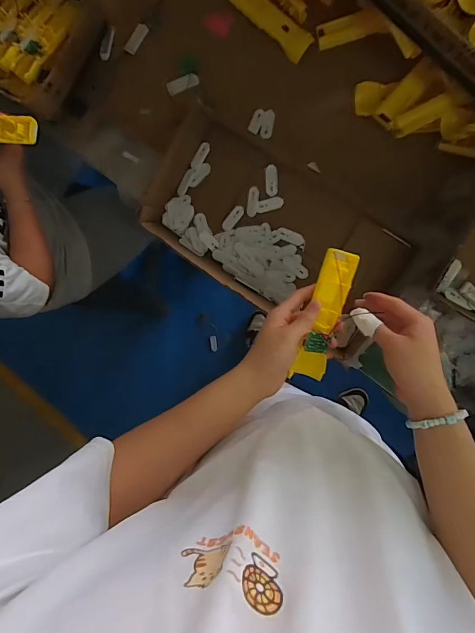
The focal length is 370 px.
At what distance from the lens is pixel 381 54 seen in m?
0.613

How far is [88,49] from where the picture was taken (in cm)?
66.4

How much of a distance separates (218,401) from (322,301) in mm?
168

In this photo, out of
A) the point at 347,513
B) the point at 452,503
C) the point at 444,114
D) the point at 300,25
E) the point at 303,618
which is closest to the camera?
the point at 303,618

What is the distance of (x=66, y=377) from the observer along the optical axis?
1.595 m

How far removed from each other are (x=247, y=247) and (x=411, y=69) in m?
0.385

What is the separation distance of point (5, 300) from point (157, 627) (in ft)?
2.058

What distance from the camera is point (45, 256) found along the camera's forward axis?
74.2cm

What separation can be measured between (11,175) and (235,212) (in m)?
0.416

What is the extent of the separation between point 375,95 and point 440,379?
0.491 metres

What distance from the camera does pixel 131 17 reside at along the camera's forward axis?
679 millimetres

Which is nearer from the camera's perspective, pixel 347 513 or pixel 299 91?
pixel 347 513

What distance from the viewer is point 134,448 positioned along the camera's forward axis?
1.189ft

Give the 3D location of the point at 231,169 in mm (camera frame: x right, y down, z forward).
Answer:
(-10, -256, 648)

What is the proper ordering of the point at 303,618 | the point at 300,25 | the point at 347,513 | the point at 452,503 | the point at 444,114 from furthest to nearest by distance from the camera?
the point at 300,25, the point at 444,114, the point at 452,503, the point at 347,513, the point at 303,618

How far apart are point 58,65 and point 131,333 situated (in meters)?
1.068

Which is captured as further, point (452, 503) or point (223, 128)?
point (223, 128)

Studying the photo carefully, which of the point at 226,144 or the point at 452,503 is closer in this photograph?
the point at 452,503

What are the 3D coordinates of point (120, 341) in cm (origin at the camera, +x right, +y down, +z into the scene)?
(-49.9, 10.7, 158.7)

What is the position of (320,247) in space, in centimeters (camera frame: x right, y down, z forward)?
(14.2, -11.8, 63.3)

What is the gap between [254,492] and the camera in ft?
0.877

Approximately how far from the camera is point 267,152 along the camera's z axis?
2.065 ft

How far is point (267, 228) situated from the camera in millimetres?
649
